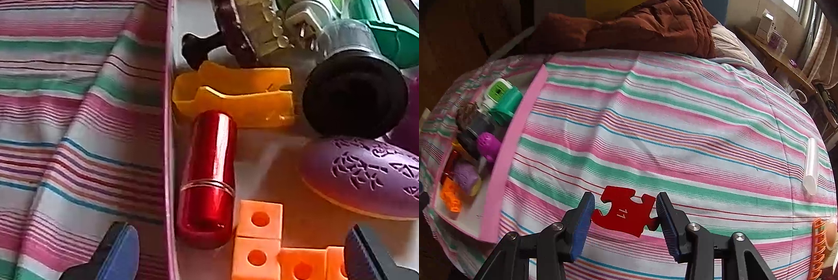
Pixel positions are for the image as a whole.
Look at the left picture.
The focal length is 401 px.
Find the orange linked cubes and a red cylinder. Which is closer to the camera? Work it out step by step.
Orange linked cubes: at (276, 261), depth ≈ 15.8 cm
Red cylinder: at (208, 179), depth ≈ 18.1 cm
Comparison: 15.8 < 18.1
Answer: orange linked cubes
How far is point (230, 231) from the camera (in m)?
0.174
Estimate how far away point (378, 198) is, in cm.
17.8
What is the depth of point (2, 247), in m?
0.177
